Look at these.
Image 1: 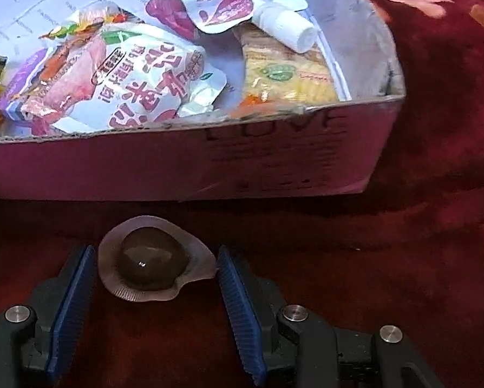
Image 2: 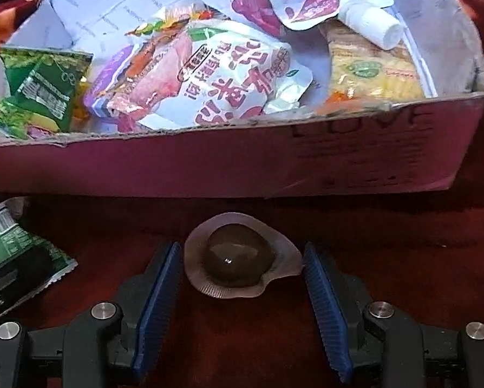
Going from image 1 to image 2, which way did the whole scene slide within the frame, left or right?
Right.
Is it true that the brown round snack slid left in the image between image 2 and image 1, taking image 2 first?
Yes.
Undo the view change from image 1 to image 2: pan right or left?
Right.
